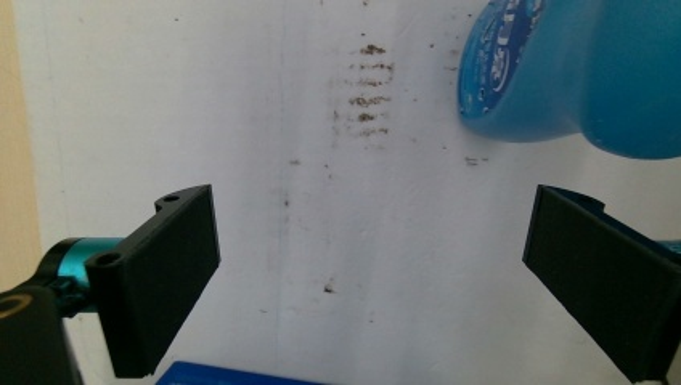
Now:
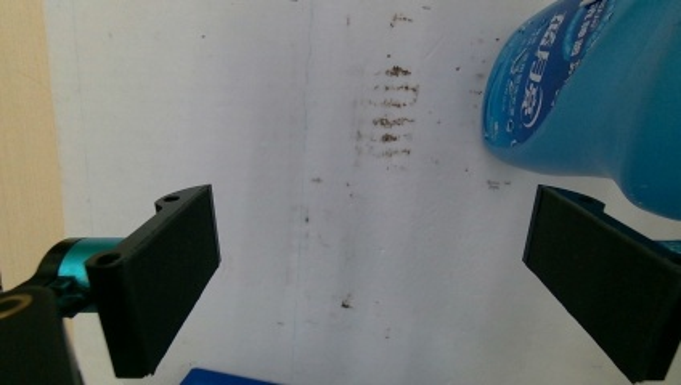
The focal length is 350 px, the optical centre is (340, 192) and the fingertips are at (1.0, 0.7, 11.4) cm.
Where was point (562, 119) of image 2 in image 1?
[528, 74]
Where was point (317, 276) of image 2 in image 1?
[298, 261]
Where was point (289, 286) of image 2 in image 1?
[271, 272]
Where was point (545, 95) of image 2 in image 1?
[511, 55]
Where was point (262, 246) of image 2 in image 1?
[242, 232]
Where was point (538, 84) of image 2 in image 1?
[505, 46]
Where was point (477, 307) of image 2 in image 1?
[460, 287]
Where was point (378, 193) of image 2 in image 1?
[357, 173]
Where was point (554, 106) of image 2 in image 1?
[520, 63]
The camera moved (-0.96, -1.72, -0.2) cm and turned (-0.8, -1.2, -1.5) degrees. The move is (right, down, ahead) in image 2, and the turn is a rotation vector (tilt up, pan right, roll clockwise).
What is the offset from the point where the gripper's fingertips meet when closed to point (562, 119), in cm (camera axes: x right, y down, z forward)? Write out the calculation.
In image 1: (528, 74)
Lens distortion: small
Without the rotation = (528, 74) rotated by (0.8, 1.2, 1.5) degrees = (542, 72)
Shift in y = 72 - 119 = -47 px
Pixels from centre = 72 - 192 = -120 px
Depth = (focal length * move down - pixels from centre * move ahead) / shift = (350 * (-1.72) - (-120) * (-0.2)) / (-47) = (-602 - 24) / (-47) = -626 / (-47) = 13.3 cm
Right of the camera = (x - centre x) * depth / focal length = (562 - 340) * 13.3 / 350 = 8.4 cm
Down from the camera = (y - centre y) * depth / focal length = (119 - 192) * 13.3 / 350 = -2.8 cm
From the fingertips = (right, down, depth) - fingertips = (8.4, -2.8, 13.3) - (1.0, 0.7, 11.4) = (7.4, -3.5, 1.9) cm
Is that point where the fingertips would close? no
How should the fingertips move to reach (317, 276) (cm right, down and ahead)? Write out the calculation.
In image 1: (298, 261)
Lens distortion: small
Without the rotation = (298, 261) rotated by (0.8, 1.2, 1.5) degrees = (304, 255)
Shift in y = 255 - 276 = -21 px
Pixels from centre = 255 - 192 = 63 px
Depth = (focal length * move down - pixels from centre * move ahead) / shift = (350 * (-1.72) - 63 * (-0.2)) / (-21) = (-602 - (-12.6)) / (-21) = -589.4 / (-21) = 28.1 cm
Right of the camera = (x - centre x) * depth / focal length = (317 - 340) * 28.1 / 350 = -1.8 cm
Down from the camera = (y - centre y) * depth / focal length = (276 - 192) * 28.1 / 350 = 6.7 cm
From the fingertips = (right, down, depth) - fingertips = (-1.8, 6.7, 28.1) - (1.0, 0.7, 11.4) = (-2.8, 6.0, 16.7) cm
Is that point where the fingertips would close? no
